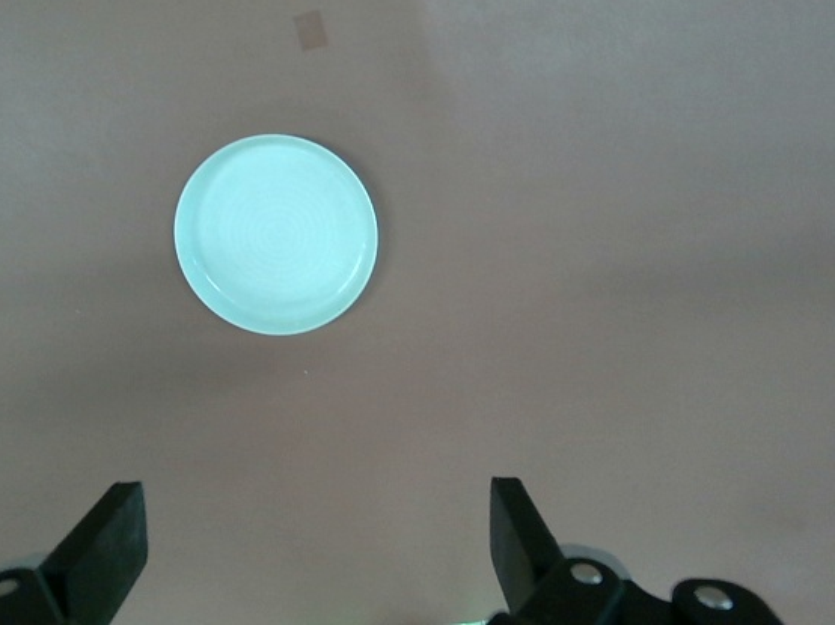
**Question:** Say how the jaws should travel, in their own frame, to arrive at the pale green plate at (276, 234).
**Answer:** 2.6 inches to the left, 2.4 inches up, 15.2 inches forward

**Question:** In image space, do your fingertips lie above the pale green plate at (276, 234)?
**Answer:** no

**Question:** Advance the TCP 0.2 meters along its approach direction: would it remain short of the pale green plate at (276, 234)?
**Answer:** yes

